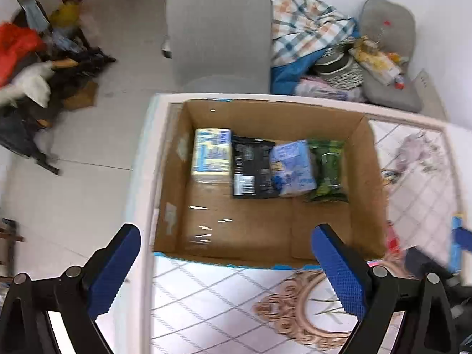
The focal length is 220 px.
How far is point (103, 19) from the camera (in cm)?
202.5
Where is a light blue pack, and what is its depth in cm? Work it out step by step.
Pixel: (292, 167)
Edges: (272, 173), (313, 165)
Size in pixels = √((313 - 272)² + (173 - 165)²) = 42 px
Actual size ≈ 7.5 cm
Depth = focal length · actual size / size in pixels = 220 · 7.5 / 42 = 39.3 cm
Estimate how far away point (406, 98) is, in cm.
79.2
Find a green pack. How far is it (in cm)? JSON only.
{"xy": [327, 165], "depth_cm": 34.2}
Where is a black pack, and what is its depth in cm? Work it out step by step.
Pixel: (252, 165)
Edges: (255, 138), (255, 198)
Size in pixels = 198 - 138 = 60 px
Actual size ≈ 11.2 cm
Depth = focal length · actual size / size in pixels = 220 · 11.2 / 60 = 41.1 cm
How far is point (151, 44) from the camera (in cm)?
165.0
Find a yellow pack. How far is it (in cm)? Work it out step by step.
Pixel: (211, 154)
Edges: (193, 152), (231, 152)
Size in pixels = 231 - 193 = 38 px
Actual size ≈ 6.5 cm
Depth = focal length · actual size / size in pixels = 220 · 6.5 / 38 = 37.6 cm
